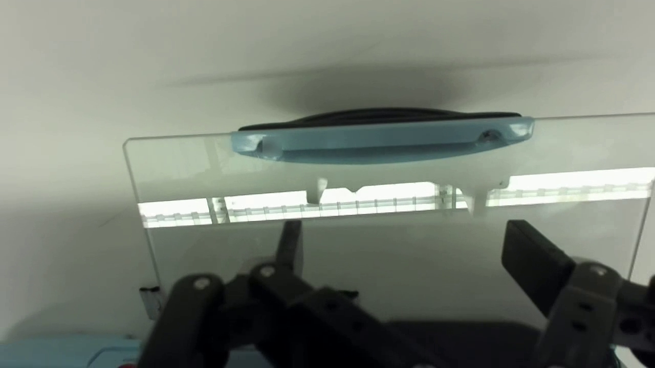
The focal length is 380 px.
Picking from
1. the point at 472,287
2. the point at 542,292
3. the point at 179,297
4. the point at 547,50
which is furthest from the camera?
the point at 472,287

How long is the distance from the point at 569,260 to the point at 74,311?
0.32 m

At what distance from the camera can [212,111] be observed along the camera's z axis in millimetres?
224

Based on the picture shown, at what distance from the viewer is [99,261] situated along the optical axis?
10.44 inches

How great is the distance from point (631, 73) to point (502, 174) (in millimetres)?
82

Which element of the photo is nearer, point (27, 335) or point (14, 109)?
point (14, 109)

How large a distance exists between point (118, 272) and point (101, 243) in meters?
0.02

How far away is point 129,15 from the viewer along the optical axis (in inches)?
8.30

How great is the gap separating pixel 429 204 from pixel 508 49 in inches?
3.83

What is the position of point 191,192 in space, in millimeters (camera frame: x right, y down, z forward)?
(-90, 5, 243)

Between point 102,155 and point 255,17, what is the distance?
0.13m

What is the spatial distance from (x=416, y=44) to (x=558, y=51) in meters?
0.07

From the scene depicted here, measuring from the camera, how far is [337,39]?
206 millimetres

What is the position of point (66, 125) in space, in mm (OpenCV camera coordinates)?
(-165, -37, 235)

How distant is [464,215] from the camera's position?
23.5 cm

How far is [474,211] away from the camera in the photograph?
23.4cm

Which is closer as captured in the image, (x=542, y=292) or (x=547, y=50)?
(x=542, y=292)

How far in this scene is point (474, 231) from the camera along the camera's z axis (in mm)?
238

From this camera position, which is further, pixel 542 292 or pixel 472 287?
pixel 472 287

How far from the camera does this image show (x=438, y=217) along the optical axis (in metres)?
0.24

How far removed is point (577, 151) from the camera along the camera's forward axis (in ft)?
0.71

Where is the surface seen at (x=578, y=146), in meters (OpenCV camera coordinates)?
(0.143, -0.022, 0.216)

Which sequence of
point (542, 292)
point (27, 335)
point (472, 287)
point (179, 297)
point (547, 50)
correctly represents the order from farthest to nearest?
1. point (27, 335)
2. point (472, 287)
3. point (547, 50)
4. point (542, 292)
5. point (179, 297)
